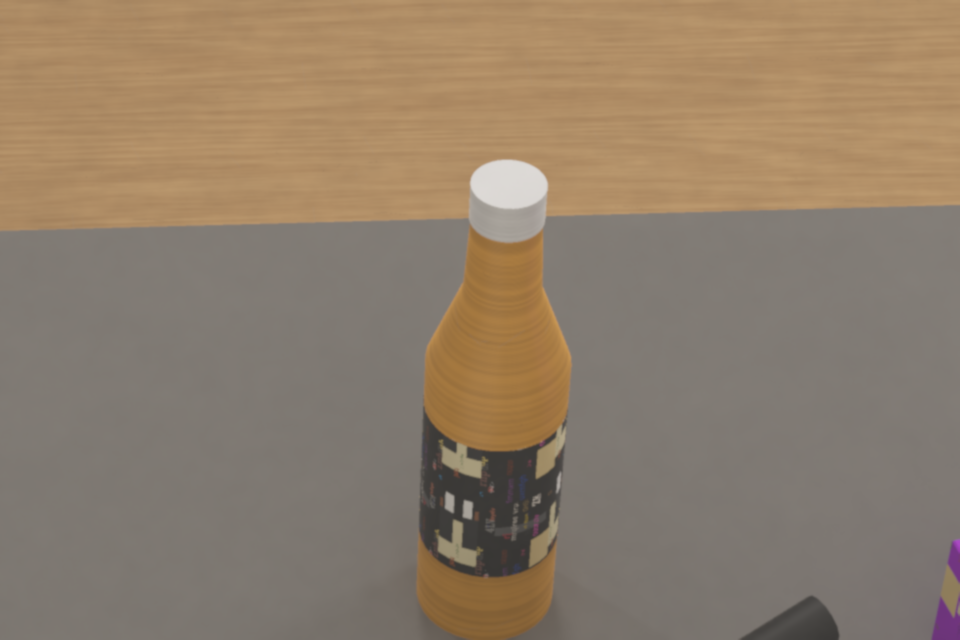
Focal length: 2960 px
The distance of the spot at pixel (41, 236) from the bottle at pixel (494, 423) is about 36 centimetres.
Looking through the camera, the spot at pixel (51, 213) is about 243 centimetres away.
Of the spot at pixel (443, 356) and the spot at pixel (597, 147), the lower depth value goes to the spot at pixel (443, 356).
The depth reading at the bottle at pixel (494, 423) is 120 centimetres.
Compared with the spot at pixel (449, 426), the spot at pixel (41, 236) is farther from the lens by 26 centimetres.
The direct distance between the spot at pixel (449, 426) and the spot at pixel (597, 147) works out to 133 centimetres.
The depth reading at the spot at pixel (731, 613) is 130 centimetres.
